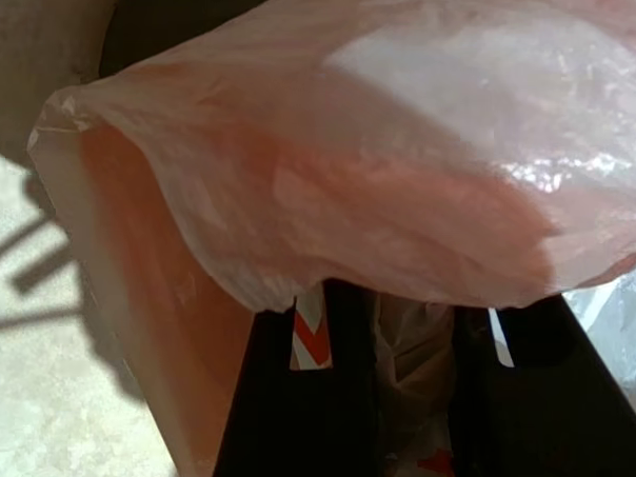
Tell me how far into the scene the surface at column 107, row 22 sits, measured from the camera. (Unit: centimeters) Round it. 35 cm
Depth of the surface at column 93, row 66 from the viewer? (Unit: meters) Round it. 0.36 m
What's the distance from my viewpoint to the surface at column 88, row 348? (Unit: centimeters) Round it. 40 cm
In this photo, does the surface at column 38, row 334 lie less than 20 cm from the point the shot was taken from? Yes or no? No
